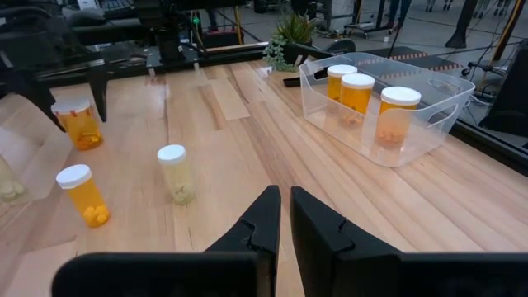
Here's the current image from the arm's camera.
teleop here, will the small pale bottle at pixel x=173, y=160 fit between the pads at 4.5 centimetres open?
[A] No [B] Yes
[B] Yes
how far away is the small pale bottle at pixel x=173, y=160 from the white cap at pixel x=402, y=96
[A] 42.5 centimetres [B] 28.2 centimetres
[B] 28.2 centimetres
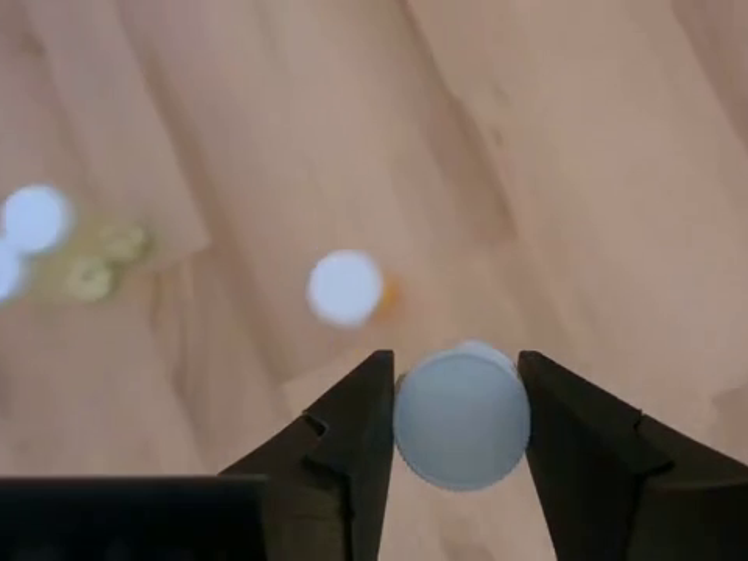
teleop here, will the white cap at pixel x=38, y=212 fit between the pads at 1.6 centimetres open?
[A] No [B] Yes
[A] No
